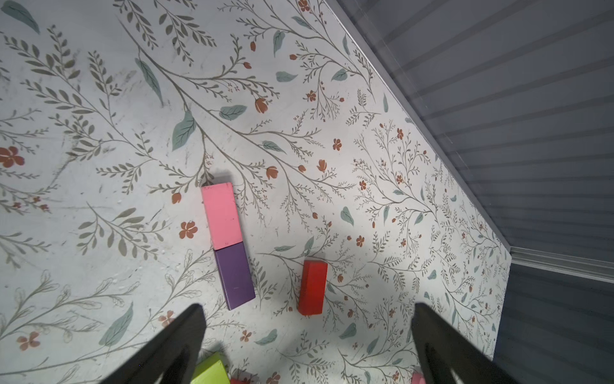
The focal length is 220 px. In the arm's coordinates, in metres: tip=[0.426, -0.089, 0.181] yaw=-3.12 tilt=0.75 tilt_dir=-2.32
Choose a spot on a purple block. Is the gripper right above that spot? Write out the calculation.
Purple block: at (234, 276)
Where the gripper would land: (229, 251)
Error right in the image ≈ 0.005 m
Error up in the image ≈ -0.024 m
Image right, in the arm's axes = (cos(yaw), sin(yaw)) = (cos(-3.12), sin(-3.12)) = (-1.000, -0.022)
Image up, in the arm's axes = (-sin(yaw), cos(yaw)) = (0.022, -1.000)
Move = error right * image right + error up * image up = 0.005 * (-1.000, -0.022) + (-0.024) * (0.022, -1.000) = (-0.006, 0.024) m
Goal = tip + move = (0.426, -0.089) + (-0.006, 0.024) = (0.420, -0.065) m
Length of the move = sqrt((-0.006)^2 + 0.024^2) = 0.025 m
Lined up (within 0.02 m)? 0.025 >= 0.02, so no
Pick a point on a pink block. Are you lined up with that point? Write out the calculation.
Pink block: at (221, 216)
Where the gripper would land: (229, 251)
Error right in the image ≈ -0.008 m
Error up in the image ≈ 0.034 m
Image right, in the arm's axes = (cos(yaw), sin(yaw)) = (cos(-3.12), sin(-3.12)) = (-1.000, -0.022)
Image up, in the arm's axes = (-sin(yaw), cos(yaw)) = (0.022, -1.000)
Move = error right * image right + error up * image up = -0.008 * (-1.000, -0.022) + 0.034 * (0.022, -1.000) = (0.009, -0.034) m
Goal = tip + move = (0.426, -0.089) + (0.009, -0.034) = (0.435, -0.123) m
Length of the move = sqrt(0.009^2 + (-0.034)^2) = 0.035 m
Lined up (within 0.02 m)? 0.035 >= 0.02, so no
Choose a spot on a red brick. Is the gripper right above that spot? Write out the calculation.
Red brick: at (312, 287)
Where the gripper would land: (229, 251)
Error right in the image ≈ 0.100 m
Error up in the image ≈ -0.053 m
Image right, in the arm's axes = (cos(yaw), sin(yaw)) = (cos(-3.12), sin(-3.12)) = (-1.000, -0.022)
Image up, in the arm's axes = (-sin(yaw), cos(yaw)) = (0.022, -1.000)
Move = error right * image right + error up * image up = 0.100 * (-1.000, -0.022) + (-0.053) * (0.022, -1.000) = (-0.101, 0.051) m
Goal = tip + move = (0.426, -0.089) + (-0.101, 0.051) = (0.325, -0.038) m
Length of the move = sqrt((-0.101)^2 + 0.051^2) = 0.113 m
Lined up (within 0.02 m)? 0.113 >= 0.02, so no
